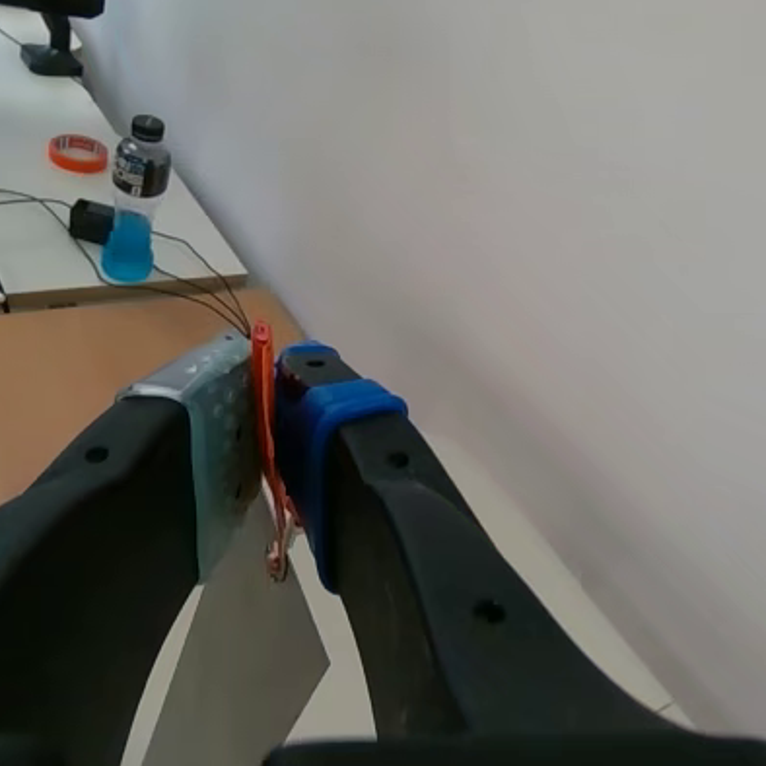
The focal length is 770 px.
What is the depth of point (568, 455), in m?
0.736
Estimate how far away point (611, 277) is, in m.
0.669
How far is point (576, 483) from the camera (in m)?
0.732
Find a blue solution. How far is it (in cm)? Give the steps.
Pixel: (127, 259)
Edge pixels: (127, 212), (127, 280)
Size in the image = 280 − 212 = 68 px
Physical size ≈ 9.2 cm
Depth = focal length × physical size / size in the image = 770 × 9.2 / 68 = 104.2 cm
